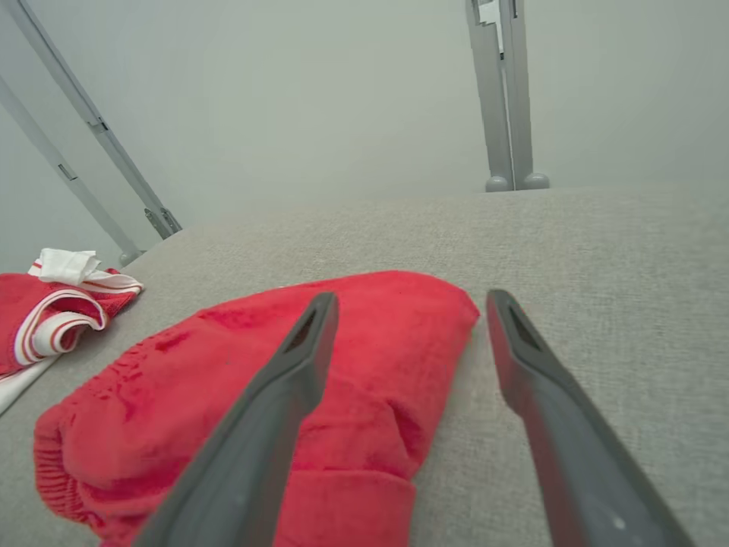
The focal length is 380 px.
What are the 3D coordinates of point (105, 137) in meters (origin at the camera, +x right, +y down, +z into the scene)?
(-0.685, -0.361, 1.040)

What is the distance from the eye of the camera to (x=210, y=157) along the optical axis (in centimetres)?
92.7

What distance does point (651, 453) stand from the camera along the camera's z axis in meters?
0.13

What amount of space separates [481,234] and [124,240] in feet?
3.01

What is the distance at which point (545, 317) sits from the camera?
0.20 m

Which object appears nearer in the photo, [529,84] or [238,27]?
[529,84]

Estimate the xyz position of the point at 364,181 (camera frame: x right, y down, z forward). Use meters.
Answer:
(0.003, -0.187, 0.763)

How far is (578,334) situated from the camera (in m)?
0.18

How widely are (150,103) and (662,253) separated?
103.4 cm

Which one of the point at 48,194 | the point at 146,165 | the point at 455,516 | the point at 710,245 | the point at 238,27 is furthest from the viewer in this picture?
the point at 146,165

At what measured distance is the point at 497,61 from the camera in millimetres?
521

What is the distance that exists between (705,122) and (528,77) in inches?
9.47

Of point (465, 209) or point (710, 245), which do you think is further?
point (465, 209)

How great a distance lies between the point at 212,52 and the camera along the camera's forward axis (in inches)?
28.83

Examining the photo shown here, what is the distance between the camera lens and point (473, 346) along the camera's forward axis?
198 mm

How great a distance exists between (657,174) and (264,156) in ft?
2.42

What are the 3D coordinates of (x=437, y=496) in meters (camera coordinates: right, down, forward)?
(0.030, 0.090, 0.149)

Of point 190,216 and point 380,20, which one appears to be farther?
point 190,216

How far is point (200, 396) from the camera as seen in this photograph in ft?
0.49

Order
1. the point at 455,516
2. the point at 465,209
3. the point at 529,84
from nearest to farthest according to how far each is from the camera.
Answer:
1. the point at 455,516
2. the point at 465,209
3. the point at 529,84

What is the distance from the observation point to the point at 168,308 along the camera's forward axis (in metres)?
0.35

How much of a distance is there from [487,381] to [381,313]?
2.46 inches

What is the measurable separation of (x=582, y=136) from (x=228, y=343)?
578 mm
